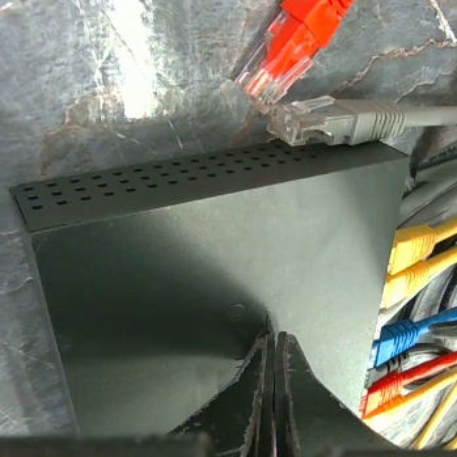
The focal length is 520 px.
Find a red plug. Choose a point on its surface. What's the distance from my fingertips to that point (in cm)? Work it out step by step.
Where the fingertips would meet: pixel (274, 345), depth ≈ 14.9 cm
Red plug: pixel (308, 20), depth ≈ 12.2 cm
Forward = object depth − fingertip depth = 12.2 − 14.9 = -2.7 cm
Right of the fingertips ≈ 0.8 cm
Down from the fingertips ≈ -8.1 cm
Distance = √(forward² + right² + down²) = √((-2.7)² + 0.8² + (-8.1)²) = 8.6 cm
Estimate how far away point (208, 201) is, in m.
0.12
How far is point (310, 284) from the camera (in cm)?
14.8
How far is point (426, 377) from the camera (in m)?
0.26
